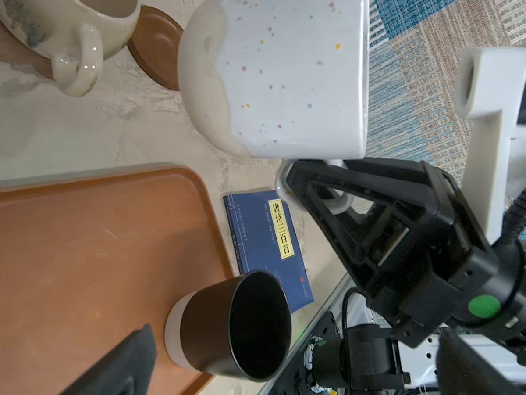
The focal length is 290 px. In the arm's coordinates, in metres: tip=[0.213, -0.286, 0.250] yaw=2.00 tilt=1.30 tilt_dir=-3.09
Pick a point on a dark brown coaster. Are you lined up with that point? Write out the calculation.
Dark brown coaster: pixel (156, 49)
Going straight down, the gripper lands at: (19, 387)
Gap right in the image ≈ -0.017 m, after correcting for the viewing angle (in raw pixels, the point is right of the landing spot)
Gap up in the image ≈ 0.350 m
Image right, in the arm's axes = (cos(yaw), sin(yaw)) = (cos(2.00), sin(2.00)) = (-0.416, 0.909)
Image up, in the arm's axes = (-sin(yaw), cos(yaw)) = (-0.909, -0.416)
Move = gap right * image right + gap up * image up = -0.017 * (-0.416, 0.909) + 0.350 * (-0.909, -0.416) = (-0.311, -0.161) m
Goal = tip + move = (0.213, -0.286) + (-0.311, -0.161) = (-0.098, -0.447) m
Length of the move = sqrt((-0.311)^2 + (-0.161)^2) = 0.350 m
Lined up (within 0.02 m)? 0.350 >= 0.02, so no
